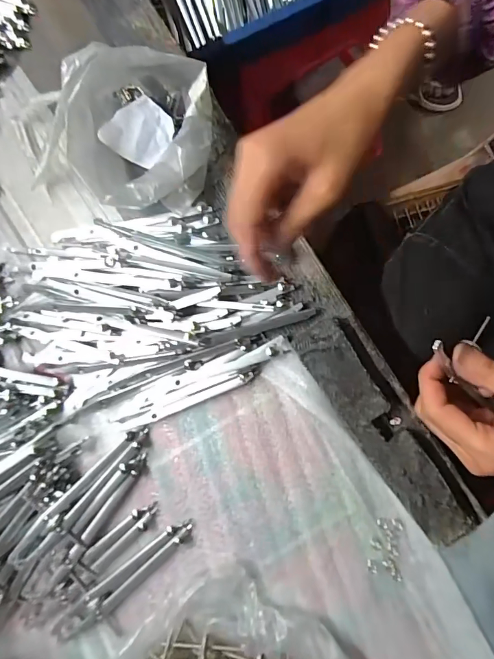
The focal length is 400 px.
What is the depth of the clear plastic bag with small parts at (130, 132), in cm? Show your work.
Edges: (46, 138), (212, 138)
Physical size ≈ 13.6 cm
Size in the image = 212 − 46 = 166 px
Distance from the camera = focal length × physical size / size in the image = 400 × 13.6 / 166 = 32.8 cm
